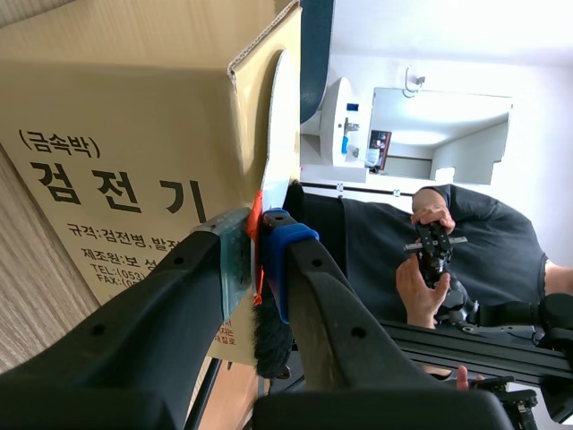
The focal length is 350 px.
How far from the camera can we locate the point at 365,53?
7.758 feet

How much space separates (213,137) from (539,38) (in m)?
2.418

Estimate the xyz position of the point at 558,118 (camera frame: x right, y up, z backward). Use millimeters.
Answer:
(1653, 585, -2144)

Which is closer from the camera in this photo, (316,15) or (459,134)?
(316,15)

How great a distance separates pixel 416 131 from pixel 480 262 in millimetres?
1969

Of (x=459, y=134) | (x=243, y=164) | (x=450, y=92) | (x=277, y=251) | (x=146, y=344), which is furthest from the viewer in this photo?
(x=459, y=134)

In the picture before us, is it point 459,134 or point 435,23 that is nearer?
point 435,23

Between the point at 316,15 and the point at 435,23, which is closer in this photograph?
the point at 316,15

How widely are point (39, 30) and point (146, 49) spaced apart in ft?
0.171

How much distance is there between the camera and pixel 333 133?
2168mm

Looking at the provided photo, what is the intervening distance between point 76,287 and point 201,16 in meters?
0.150

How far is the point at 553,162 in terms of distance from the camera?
216.3cm

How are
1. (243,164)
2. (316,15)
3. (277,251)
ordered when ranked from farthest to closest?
1. (316,15)
2. (243,164)
3. (277,251)

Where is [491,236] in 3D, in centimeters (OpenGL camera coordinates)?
(54.0, -6.3, -93.8)

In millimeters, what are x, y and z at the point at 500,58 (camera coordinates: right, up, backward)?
(1299, 959, -2148)

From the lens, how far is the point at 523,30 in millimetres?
1832

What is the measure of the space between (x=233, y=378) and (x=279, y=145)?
47.0 centimetres

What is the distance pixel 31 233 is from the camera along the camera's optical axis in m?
0.155

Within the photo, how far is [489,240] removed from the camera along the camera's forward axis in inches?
36.86

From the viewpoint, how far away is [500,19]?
176.7 centimetres

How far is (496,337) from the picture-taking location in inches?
31.50

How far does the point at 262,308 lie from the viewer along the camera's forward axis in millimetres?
161

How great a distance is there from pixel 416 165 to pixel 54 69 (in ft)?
9.266
